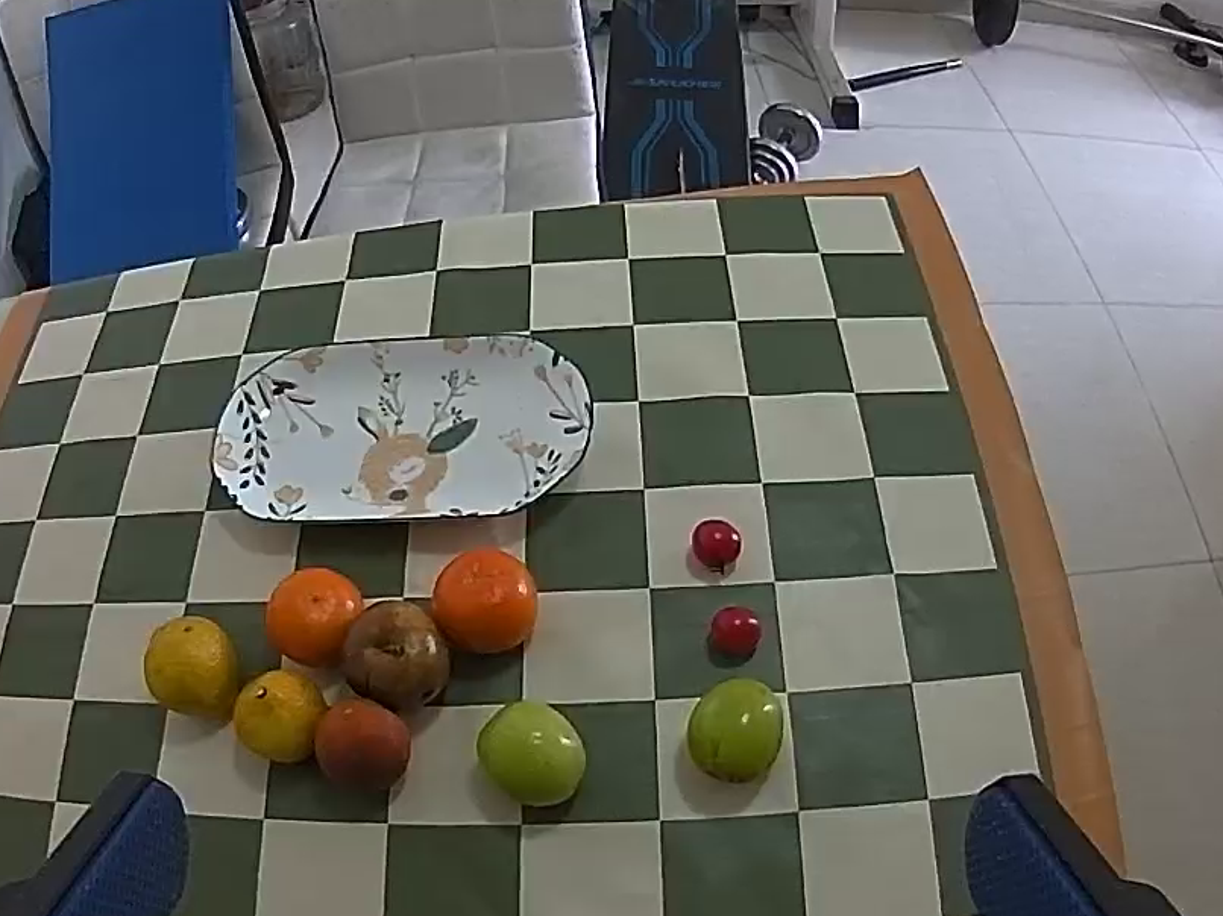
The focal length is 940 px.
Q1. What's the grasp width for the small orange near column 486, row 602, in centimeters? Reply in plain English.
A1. The breadth of the small orange near column 486, row 602 is about 6.3 centimeters.

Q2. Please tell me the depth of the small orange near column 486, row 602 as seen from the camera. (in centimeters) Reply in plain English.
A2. The picture puts the small orange near column 486, row 602 at a depth of 54.5 centimeters.

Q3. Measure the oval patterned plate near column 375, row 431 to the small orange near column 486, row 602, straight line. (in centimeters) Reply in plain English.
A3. The distance separating the oval patterned plate near column 375, row 431 and the small orange near column 486, row 602 is roughly 18.7 centimeters.

